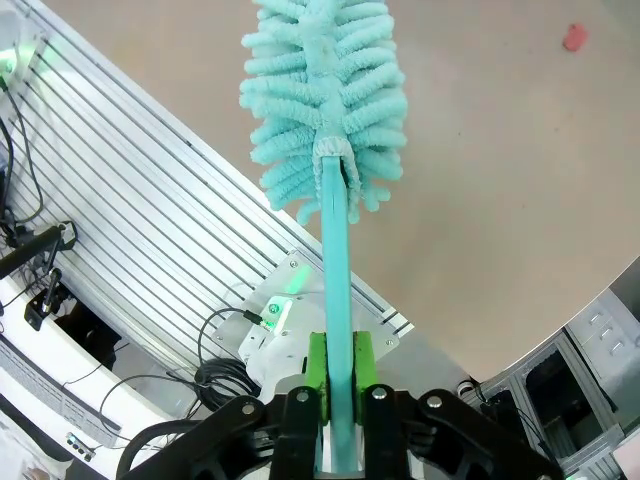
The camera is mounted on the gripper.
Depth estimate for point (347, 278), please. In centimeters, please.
The camera is 12.7 cm from point (347, 278).
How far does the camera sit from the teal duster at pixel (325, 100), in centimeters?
12.3 cm, roughly.
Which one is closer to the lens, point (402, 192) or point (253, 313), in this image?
Point (402, 192) is the nearer one.
